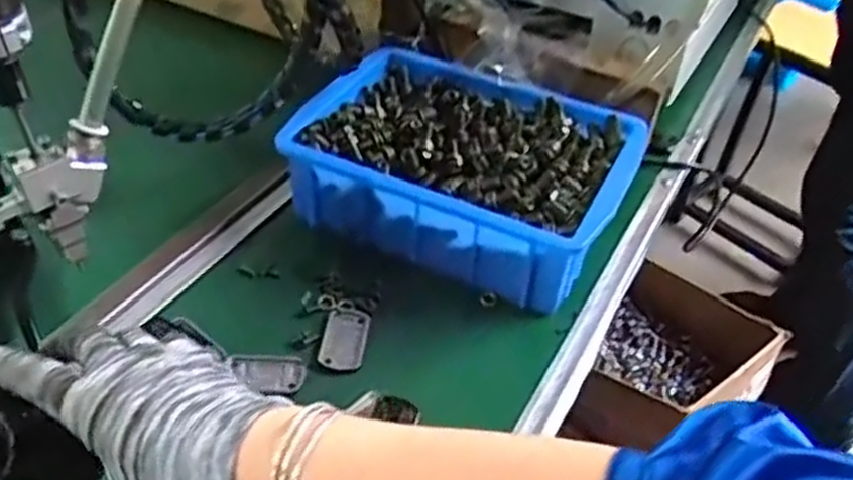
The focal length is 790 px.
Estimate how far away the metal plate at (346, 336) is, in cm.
53.3
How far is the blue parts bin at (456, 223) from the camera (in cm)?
62.7
